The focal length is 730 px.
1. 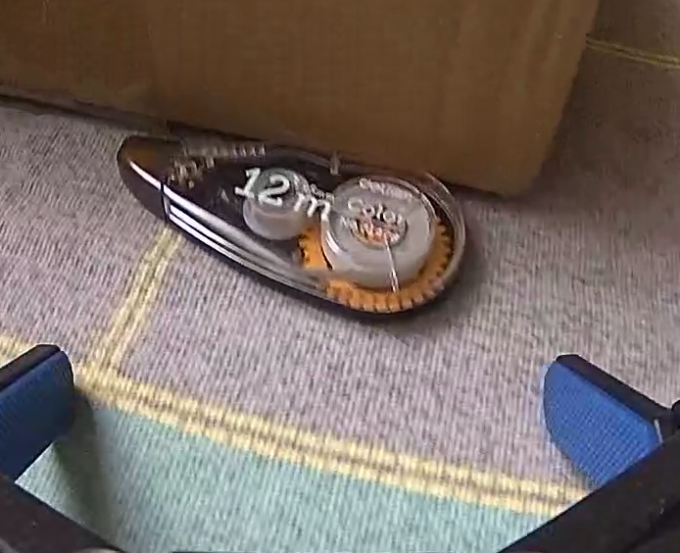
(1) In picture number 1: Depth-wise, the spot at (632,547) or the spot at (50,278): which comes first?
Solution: The spot at (632,547)
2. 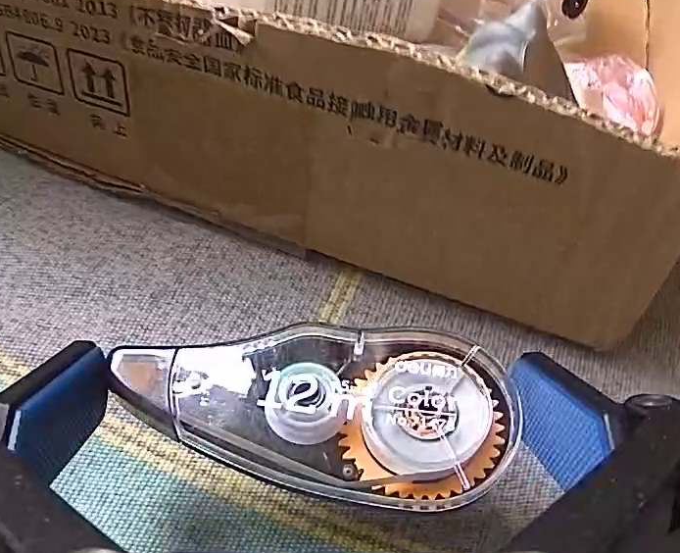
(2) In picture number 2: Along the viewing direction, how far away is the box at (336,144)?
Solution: ~17.7 cm
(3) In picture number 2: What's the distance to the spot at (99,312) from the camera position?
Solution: ~19.9 cm
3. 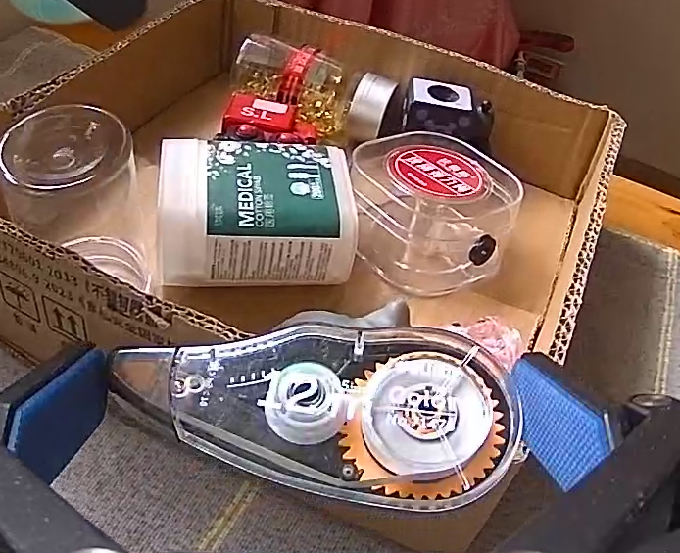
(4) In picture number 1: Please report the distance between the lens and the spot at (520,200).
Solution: ~18.5 cm
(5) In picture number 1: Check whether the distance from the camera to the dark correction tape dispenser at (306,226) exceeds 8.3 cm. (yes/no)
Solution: Yes
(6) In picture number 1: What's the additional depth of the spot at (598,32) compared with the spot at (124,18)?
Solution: ~6.9 cm
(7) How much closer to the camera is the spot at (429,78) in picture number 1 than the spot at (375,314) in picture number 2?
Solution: 5.6 cm
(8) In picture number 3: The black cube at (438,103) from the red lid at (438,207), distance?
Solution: ~8.0 cm
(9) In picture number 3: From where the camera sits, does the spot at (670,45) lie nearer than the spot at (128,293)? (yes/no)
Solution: No
